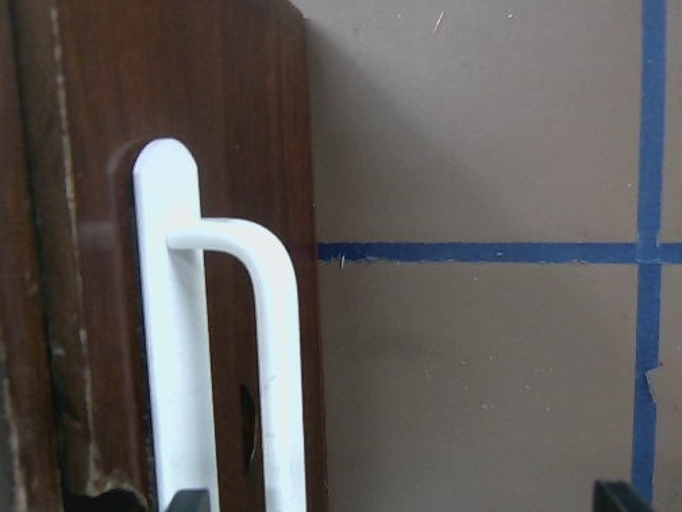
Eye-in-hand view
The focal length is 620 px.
quick check: point column 222, row 246 or point column 644, row 320 closer to cam?

Point column 222, row 246

quick check: point column 243, row 237 or point column 436, row 201 closer to cam?

Point column 243, row 237

quick check: point column 124, row 58 or point column 494, row 91 closer to cam?

Point column 124, row 58

Please report the distance between the lens and point column 531, row 284. [cm] Roughly is fine. Spell it out.

Thirty centimetres

